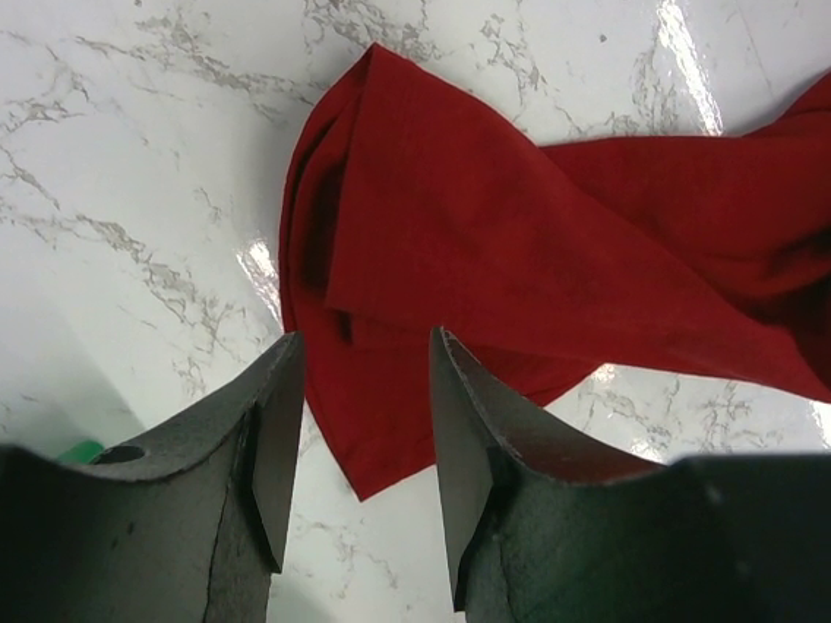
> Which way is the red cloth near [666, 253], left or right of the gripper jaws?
right
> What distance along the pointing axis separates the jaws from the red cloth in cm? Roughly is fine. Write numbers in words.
nine centimetres
